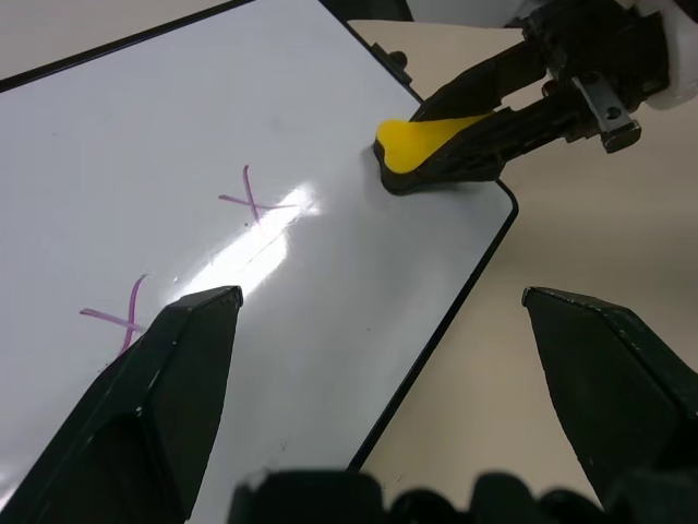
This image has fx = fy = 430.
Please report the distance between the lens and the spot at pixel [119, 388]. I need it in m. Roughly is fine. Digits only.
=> 0.06
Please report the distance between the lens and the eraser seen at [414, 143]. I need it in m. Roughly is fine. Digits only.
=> 0.22
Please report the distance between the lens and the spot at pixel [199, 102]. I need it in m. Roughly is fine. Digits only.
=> 0.20
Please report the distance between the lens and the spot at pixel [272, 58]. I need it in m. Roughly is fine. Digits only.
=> 0.23
